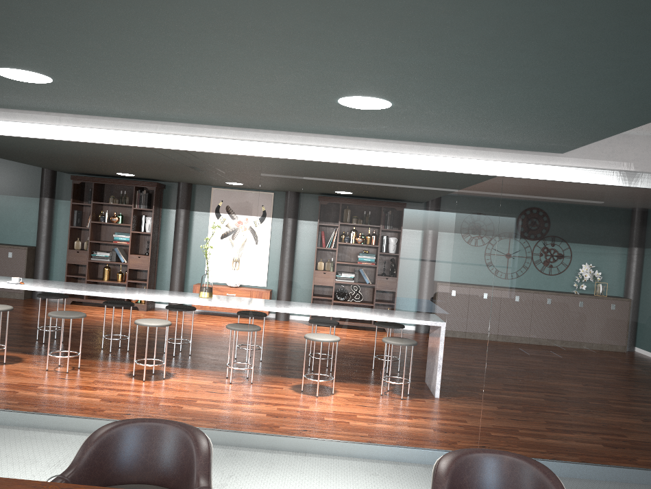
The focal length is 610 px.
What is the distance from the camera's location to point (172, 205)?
32.1 feet

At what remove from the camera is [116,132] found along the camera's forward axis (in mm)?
3894

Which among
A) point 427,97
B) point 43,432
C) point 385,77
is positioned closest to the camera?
point 385,77

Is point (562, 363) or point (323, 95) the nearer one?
point (323, 95)

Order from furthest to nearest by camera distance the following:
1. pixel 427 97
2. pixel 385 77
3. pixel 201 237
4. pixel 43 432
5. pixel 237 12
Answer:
pixel 201 237 → pixel 43 432 → pixel 427 97 → pixel 385 77 → pixel 237 12

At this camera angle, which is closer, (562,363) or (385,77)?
(385,77)

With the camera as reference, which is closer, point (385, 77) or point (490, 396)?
point (385, 77)

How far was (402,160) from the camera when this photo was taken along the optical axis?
152 inches

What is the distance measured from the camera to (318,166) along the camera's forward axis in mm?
3900

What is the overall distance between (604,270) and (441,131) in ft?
4.87

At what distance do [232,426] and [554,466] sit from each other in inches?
85.1

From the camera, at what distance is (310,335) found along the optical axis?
3918mm

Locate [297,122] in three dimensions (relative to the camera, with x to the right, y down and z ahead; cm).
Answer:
(-16, -69, 343)

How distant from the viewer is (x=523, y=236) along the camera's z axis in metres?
3.89

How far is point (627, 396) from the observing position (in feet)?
12.8

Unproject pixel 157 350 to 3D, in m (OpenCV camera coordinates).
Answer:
(-1.83, 1.15, 6.62)

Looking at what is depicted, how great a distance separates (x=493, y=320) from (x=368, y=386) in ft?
2.97

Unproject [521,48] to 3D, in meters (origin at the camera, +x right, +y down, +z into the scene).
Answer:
(0.60, -0.60, 1.86)

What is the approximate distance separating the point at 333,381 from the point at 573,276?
1677mm

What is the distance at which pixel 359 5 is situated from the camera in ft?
5.31

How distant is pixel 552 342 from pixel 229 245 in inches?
260

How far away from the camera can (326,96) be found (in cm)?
272

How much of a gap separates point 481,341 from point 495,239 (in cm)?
66
